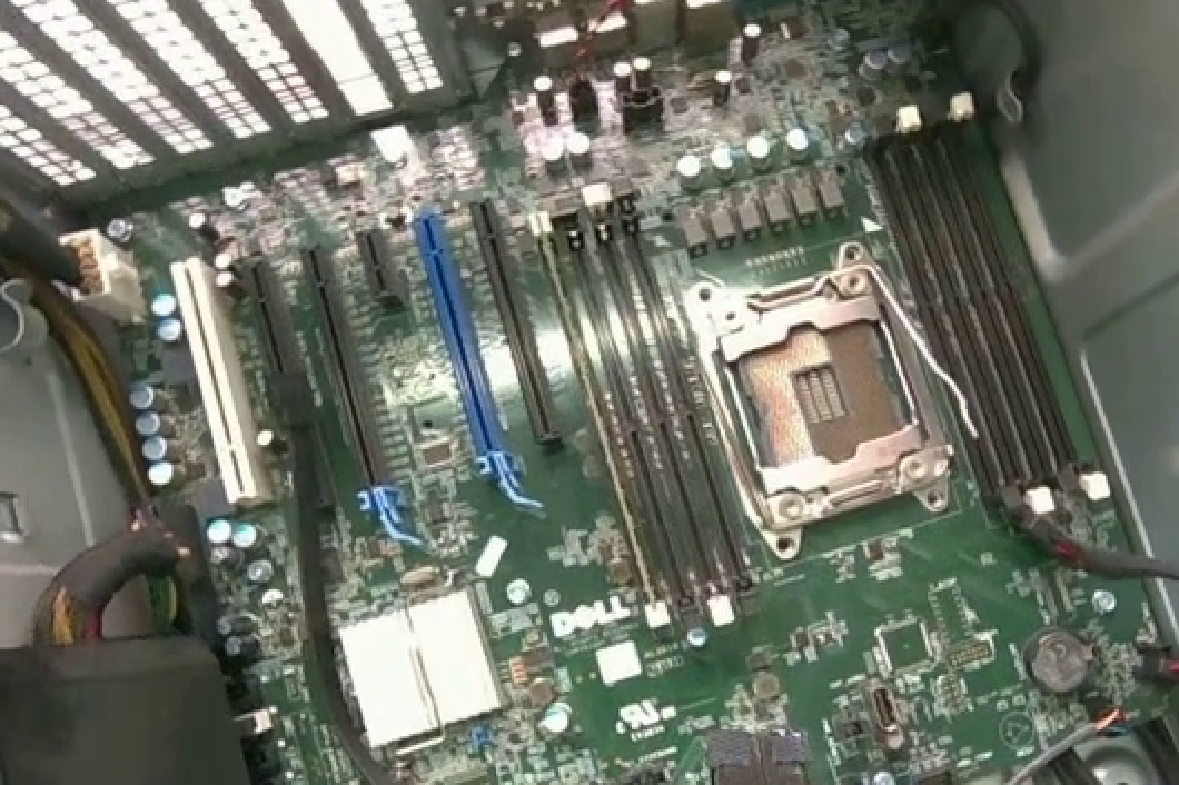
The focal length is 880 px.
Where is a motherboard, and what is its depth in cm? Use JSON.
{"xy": [670, 336], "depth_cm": 31.2}
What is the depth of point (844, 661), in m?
0.306
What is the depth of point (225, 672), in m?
0.293
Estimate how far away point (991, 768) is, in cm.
30.5
